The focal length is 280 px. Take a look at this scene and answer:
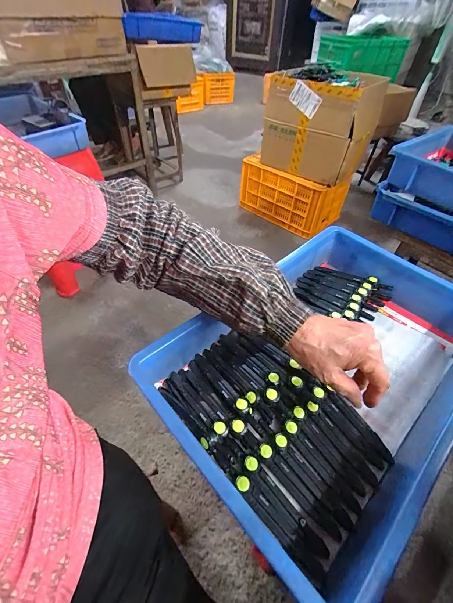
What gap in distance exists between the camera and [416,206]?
59.5cm

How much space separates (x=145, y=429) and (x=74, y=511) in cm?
55.8

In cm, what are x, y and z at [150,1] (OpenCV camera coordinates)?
(-45.2, -177.8, 163.5)

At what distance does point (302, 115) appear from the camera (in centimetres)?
112.9

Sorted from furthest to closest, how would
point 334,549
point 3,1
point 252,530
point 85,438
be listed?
point 3,1 > point 85,438 > point 334,549 > point 252,530

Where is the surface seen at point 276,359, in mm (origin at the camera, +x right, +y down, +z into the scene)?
(68, 79, 376)

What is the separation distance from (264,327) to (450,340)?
36.4cm

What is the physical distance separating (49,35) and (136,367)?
146.2cm

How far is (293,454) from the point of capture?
315 millimetres

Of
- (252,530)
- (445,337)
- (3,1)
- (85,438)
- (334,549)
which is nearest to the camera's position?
(252,530)

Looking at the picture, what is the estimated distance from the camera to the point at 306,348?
0.843ft

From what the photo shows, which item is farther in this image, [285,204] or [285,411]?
[285,204]

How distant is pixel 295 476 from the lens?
0.986 ft

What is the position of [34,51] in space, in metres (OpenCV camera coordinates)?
(-0.751, -0.977, 1.079)

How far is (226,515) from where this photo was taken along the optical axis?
2.208 feet

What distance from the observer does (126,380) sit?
87.8 centimetres

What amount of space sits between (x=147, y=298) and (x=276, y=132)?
946 mm

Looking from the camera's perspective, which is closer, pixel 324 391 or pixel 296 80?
pixel 324 391

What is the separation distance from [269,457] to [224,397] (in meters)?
0.081

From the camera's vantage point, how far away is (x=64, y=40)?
1.086 meters

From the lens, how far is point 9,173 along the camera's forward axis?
18.3cm

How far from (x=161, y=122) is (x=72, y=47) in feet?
4.450

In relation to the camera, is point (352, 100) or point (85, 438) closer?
point (85, 438)
